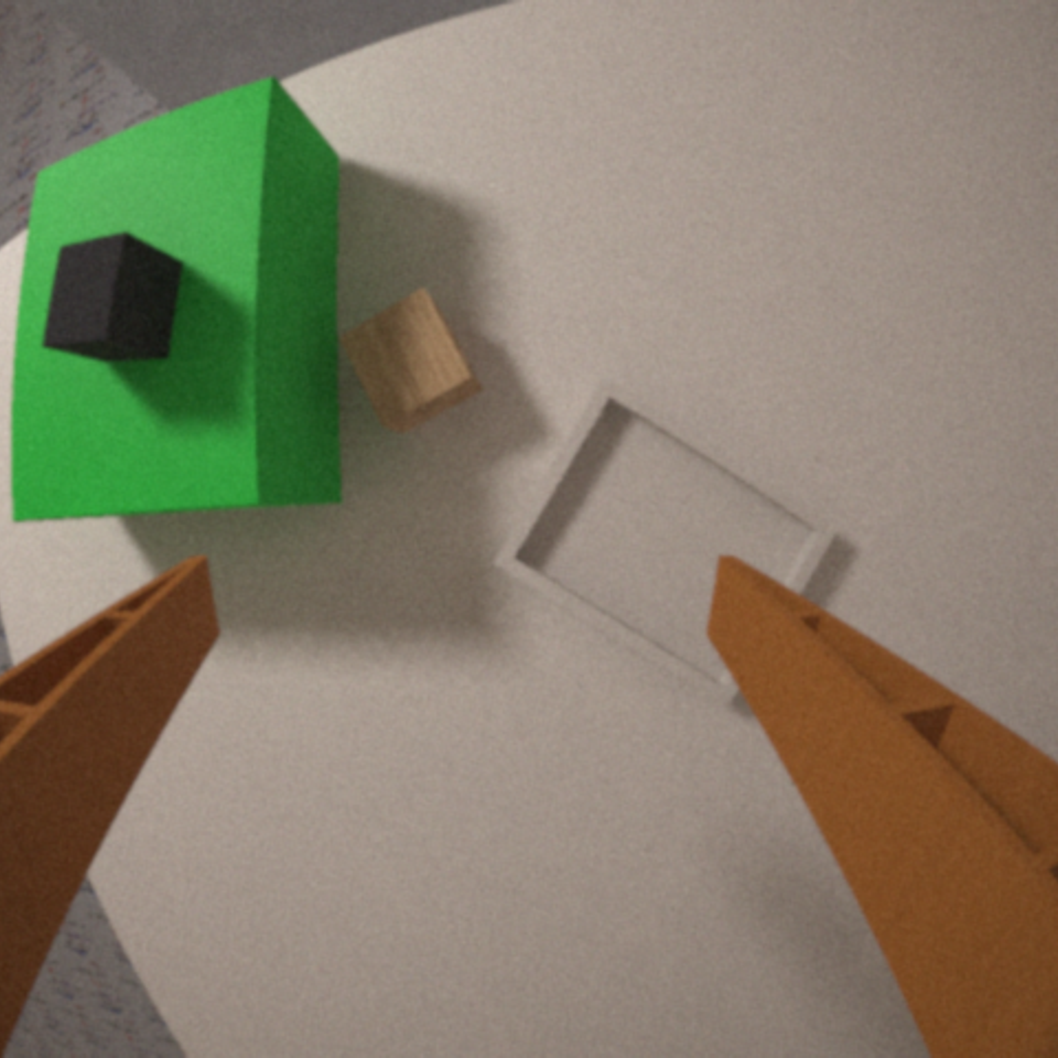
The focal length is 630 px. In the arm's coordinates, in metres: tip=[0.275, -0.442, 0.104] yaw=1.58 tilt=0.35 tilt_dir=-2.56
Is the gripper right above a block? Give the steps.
Block: at (411, 362)
Spot straight below the gripper: (522, 550)
Offset right in the picture ≈ -0.036 m
Offset up in the picture ≈ 0.067 m
Picture right, in the arm's axes = (cos(yaw), sin(yaw)) = (cos(1.58), sin(1.58)) = (-0.009, 1.000)
Picture up, in the arm's axes = (-sin(yaw), cos(yaw)) = (-1.000, -0.009)
Move = offset right × picture right + offset up × picture up = -0.036 × (-0.009, 1.000) + 0.067 × (-1.000, -0.009) = (-0.067, -0.037) m
New position = tip + move = (0.275, -0.442) + (-0.067, -0.037) = (0.208, -0.479) m
Length of the move = √((-0.067)² + (-0.037)²) = 0.077 m
Lined up (within 0.02 m)? 0.077 ≥ 0.02, so no
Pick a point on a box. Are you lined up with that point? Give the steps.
Box: at (230, 329)
Spot straight below the gripper: (522, 550)
Offset right in the picture ≈ -0.085 m
Offset up in the picture ≈ 0.074 m
Picture right, in the arm's axes = (cos(yaw), sin(yaw)) = (cos(1.58), sin(1.58)) = (-0.009, 1.000)
Picture up, in the arm's axes = (-sin(yaw), cos(yaw)) = (-1.000, -0.009)
Move = offset right × picture right + offset up × picture up = -0.085 × (-0.009, 1.000) + 0.074 × (-1.000, -0.009) = (-0.073, -0.086) m
New position = tip + move = (0.275, -0.442) + (-0.073, -0.086) = (0.202, -0.528) m
Length of the move = √((-0.073)² + (-0.086)²) = 0.113 m
Lined up (within 0.02 m)? 0.113 ≥ 0.02, so no
